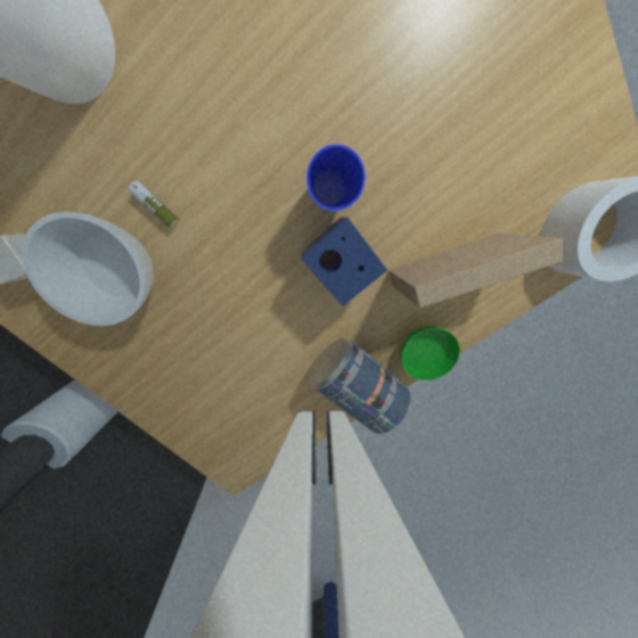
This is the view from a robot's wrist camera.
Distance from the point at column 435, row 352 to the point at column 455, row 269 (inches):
5.7
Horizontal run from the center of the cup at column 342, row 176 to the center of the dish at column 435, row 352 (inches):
9.2
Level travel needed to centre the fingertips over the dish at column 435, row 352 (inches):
6.9
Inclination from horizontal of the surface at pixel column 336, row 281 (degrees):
0
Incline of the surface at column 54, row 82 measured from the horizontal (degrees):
88
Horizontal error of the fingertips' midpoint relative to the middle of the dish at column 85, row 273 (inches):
9.0
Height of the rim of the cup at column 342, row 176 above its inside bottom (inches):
2.7
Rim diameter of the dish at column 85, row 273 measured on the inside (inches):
4.0
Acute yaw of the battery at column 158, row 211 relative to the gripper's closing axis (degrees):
48
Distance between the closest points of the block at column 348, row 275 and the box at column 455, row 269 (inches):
0.9
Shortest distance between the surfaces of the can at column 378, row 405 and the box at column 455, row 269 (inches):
3.1
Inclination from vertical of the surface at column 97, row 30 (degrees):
2
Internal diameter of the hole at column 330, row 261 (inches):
0.9
